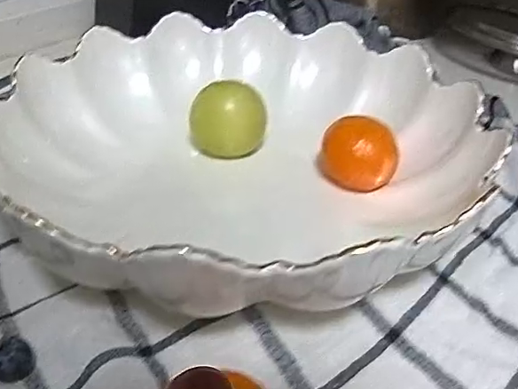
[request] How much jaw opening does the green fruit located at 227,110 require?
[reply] 4.6 centimeters
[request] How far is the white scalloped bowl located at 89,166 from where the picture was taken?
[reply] 33.0 centimeters
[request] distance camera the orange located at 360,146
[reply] 28.7 centimeters
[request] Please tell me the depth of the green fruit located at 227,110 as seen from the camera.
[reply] 31.4 centimeters
